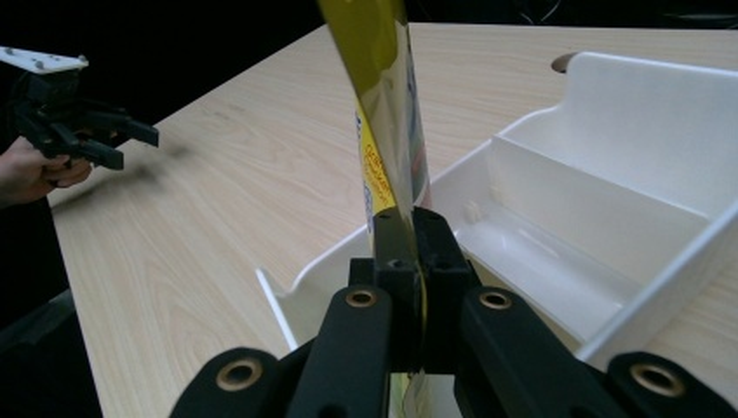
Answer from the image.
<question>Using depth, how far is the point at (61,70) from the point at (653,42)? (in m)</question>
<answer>0.637</answer>
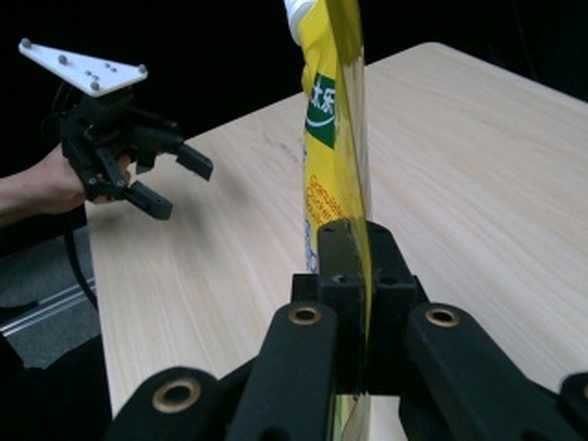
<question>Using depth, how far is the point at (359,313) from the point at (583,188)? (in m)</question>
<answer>0.409</answer>
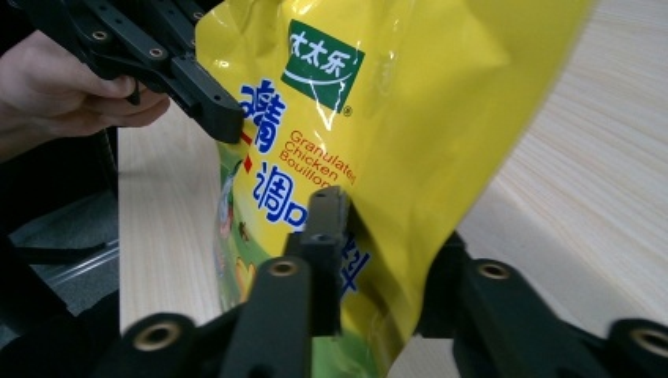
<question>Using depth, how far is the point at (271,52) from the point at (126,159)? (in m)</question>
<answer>0.289</answer>
